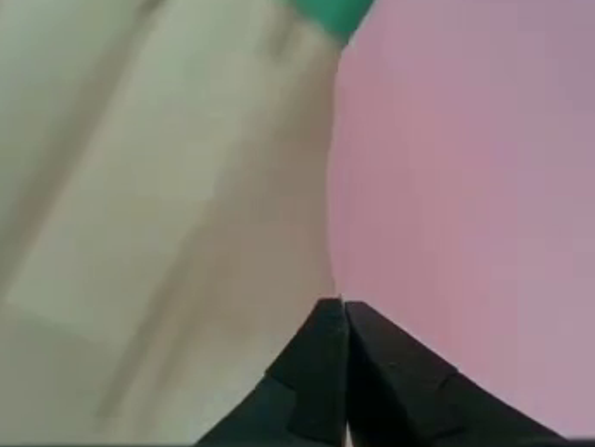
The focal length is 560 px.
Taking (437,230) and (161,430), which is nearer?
(161,430)

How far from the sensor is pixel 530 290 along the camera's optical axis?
22.3 centimetres

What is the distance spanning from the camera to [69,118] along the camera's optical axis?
0.180m

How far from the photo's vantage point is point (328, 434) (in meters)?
0.060

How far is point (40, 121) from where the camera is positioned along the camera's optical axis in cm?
17.8

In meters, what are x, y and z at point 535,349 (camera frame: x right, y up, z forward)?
(0.095, -0.050, 0.223)

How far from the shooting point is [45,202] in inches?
7.03

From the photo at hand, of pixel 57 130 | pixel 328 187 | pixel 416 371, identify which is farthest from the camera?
pixel 328 187

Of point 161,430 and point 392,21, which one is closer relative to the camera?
point 161,430

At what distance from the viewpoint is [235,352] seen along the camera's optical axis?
0.638 ft

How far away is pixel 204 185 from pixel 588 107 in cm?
16.1

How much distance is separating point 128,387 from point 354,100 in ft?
0.416

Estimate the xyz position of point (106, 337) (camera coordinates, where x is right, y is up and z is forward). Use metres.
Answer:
(-0.063, -0.037, 0.183)

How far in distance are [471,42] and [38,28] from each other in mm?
154

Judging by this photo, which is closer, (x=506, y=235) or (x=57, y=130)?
(x=57, y=130)

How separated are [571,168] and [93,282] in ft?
0.619

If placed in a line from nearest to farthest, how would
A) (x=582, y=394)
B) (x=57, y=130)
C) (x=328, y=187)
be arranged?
(x=57, y=130) → (x=328, y=187) → (x=582, y=394)

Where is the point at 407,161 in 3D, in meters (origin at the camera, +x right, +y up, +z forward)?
(0.041, 0.023, 0.210)

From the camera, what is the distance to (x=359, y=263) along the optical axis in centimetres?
20.5

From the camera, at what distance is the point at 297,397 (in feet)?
0.222

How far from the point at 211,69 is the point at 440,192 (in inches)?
3.75

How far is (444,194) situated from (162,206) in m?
0.104

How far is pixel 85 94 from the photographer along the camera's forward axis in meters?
0.182
